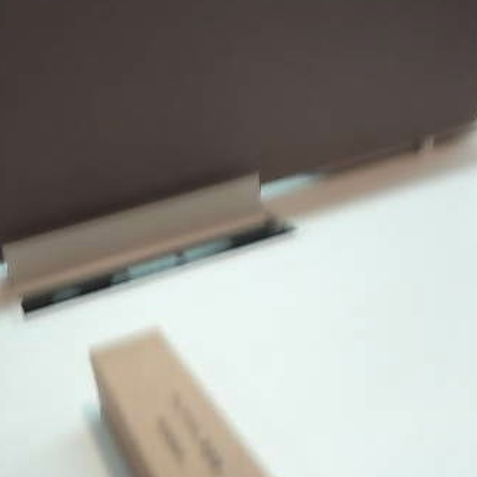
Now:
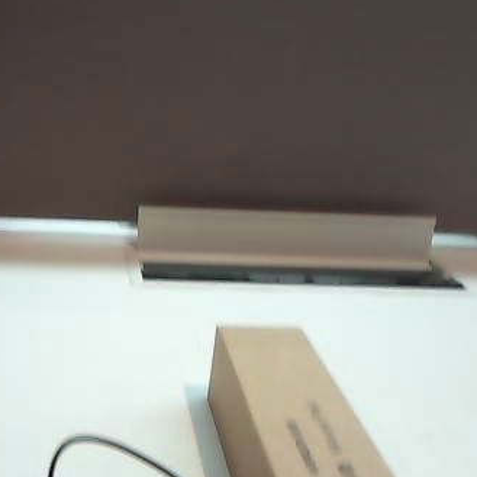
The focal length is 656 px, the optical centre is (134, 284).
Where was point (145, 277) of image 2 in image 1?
[27, 310]
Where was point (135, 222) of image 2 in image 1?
[3, 260]
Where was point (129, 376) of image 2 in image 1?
[31, 413]
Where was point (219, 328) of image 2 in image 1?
[91, 352]
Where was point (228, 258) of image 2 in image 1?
[95, 267]
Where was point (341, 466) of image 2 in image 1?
[201, 442]
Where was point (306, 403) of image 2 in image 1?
[169, 398]
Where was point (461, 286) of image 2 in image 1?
[294, 228]
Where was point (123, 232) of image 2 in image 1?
out of view
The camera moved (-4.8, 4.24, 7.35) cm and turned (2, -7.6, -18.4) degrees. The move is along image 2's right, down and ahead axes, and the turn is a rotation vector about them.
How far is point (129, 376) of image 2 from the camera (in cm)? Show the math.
In image 1: (31, 413)
Lens distortion: small
With the camera's turn undone = (31, 413) rotated by (-2, 7.6, 18.4) degrees = (78, 409)
Shift in x = 78 − 129 = -51 px
Pixels from centre = 78 − 134 = -56 px
Depth = (focal length × move right − pixels from centre × move ahead) ÷ shift = (656 × (-4.8) − (-56) × 7.35) ÷ (-51) = (-3148.8 − (-411.6)) ÷ (-51) = -2737.2 ÷ (-51) = 53.7 cm
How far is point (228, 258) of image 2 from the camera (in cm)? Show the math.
In image 1: (95, 267)
Lens distortion: small
With the camera's turn undone = (95, 267) rotated by (-2, 7.6, 18.4) degrees = (184, 292)
Shift in x = 184 − 228 = -44 px
Pixels from centre = 184 − 134 = 50 px
Depth = (focal length × move right − pixels from centre × move ahead) ÷ shift = (656 × (-4.8) − 50 × 7.35) ÷ (-44) = (-3148.8 − 367.5) ÷ (-44) = -3516.3 ÷ (-44) = 79.9 cm
